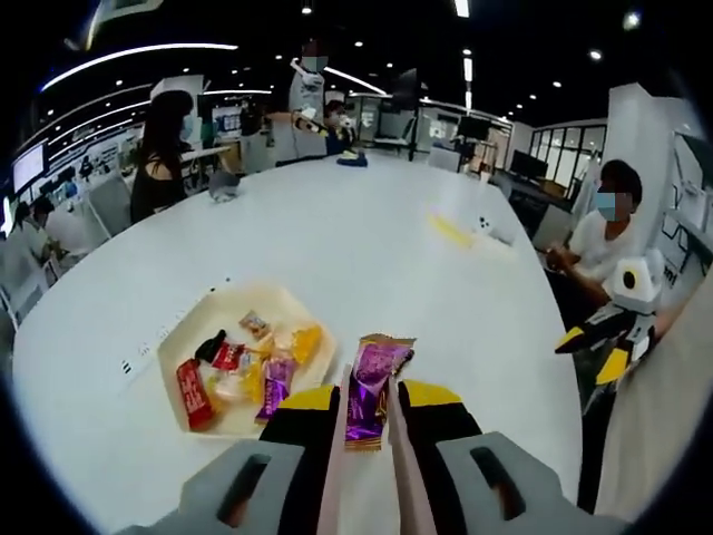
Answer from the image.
Query: In this picture, how far from the camera is the surface at [484, 138]?
Result: 2.827 m
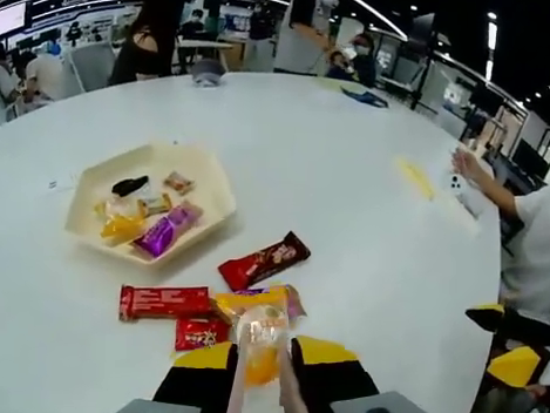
Query: In this picture, how far from the camera is the surface at [435, 235]?
Result: 0.375 m
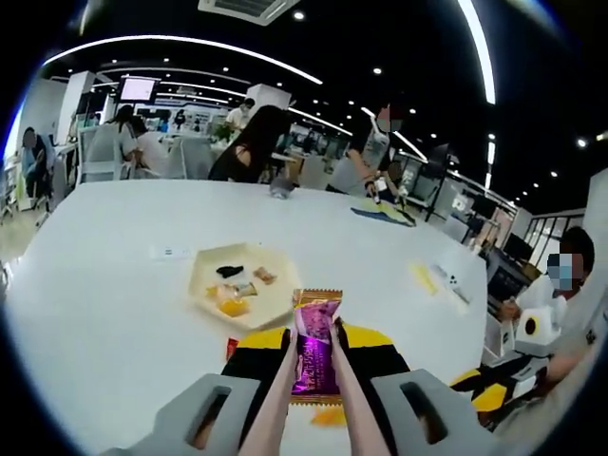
Query: In this picture, how far from the camera is the surface at [370, 294]?
Result: 0.442 m
